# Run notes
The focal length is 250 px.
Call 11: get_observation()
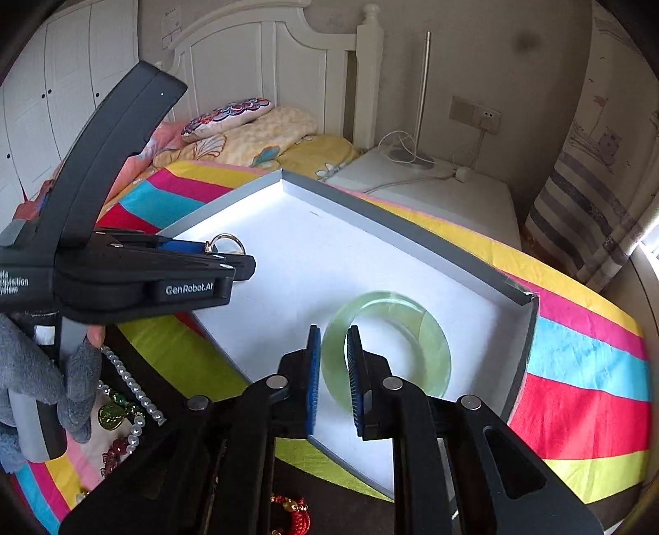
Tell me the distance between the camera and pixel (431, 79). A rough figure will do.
Roughly 62 cm.
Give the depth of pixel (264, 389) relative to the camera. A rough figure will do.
Roughly 7 cm.
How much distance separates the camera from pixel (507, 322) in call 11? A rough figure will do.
Roughly 16 cm.
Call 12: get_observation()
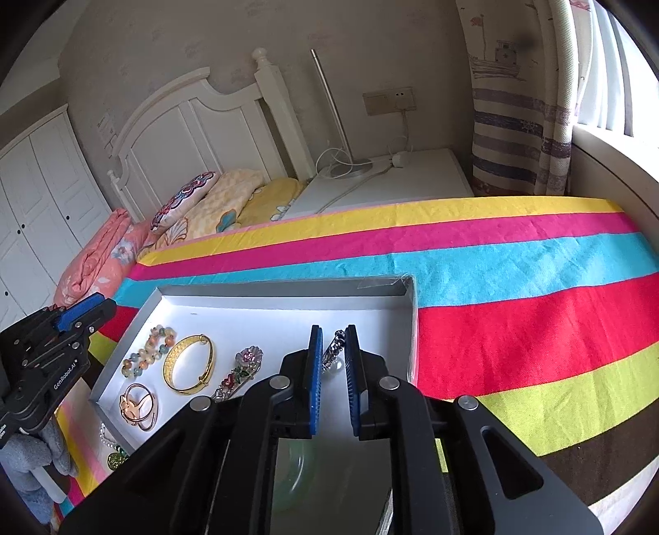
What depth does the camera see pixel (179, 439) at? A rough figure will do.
Roughly 5 cm.
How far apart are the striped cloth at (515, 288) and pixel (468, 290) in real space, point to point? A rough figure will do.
Roughly 4 cm.
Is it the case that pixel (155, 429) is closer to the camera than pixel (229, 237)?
Yep.
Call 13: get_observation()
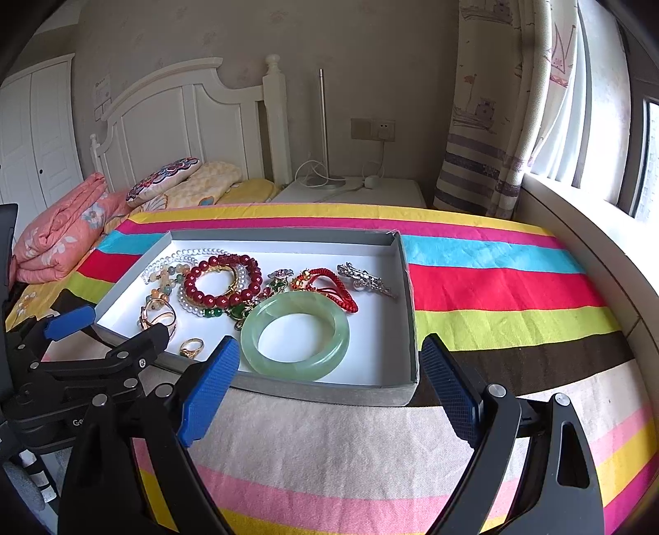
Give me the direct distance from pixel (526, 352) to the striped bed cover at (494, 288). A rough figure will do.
Roughly 8 cm.
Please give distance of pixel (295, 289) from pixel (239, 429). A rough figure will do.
Roughly 13 cm.
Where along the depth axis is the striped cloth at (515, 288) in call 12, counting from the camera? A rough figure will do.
Roughly 15 cm.
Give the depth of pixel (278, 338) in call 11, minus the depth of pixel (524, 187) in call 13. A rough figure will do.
-26 cm.
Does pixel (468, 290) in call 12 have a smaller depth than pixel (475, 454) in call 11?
Nope.
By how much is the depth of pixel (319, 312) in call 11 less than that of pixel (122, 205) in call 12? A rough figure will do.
125 cm.
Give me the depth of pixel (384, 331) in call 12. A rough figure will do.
Roughly 16 cm.
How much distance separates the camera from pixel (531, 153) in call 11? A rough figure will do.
Roughly 59 cm.
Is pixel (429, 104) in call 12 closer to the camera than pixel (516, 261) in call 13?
Nope.
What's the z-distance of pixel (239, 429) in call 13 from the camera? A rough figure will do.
Roughly 13 cm.
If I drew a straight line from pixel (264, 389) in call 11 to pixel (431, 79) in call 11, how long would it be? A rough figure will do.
Roughly 94 cm.
